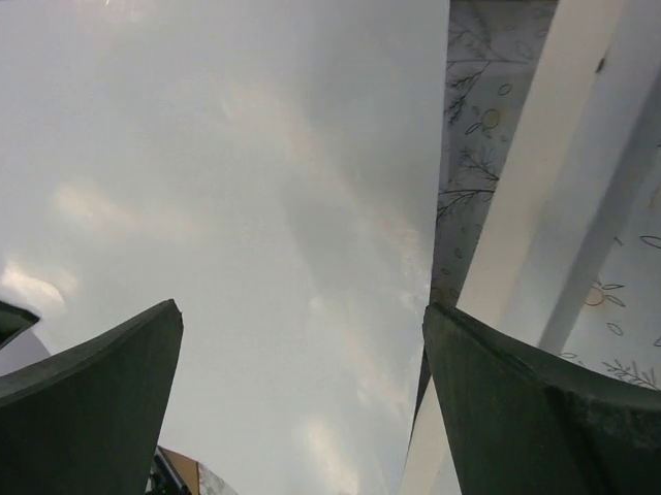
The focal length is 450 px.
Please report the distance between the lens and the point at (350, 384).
Approx. 280 millimetres
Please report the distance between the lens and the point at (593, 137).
Approx. 179 millimetres
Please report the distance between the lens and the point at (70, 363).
Approx. 86 millimetres
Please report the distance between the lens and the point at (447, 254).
Approx. 238 millimetres
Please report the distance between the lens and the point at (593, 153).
Approx. 180 millimetres
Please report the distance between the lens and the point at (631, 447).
Approx. 56 millimetres
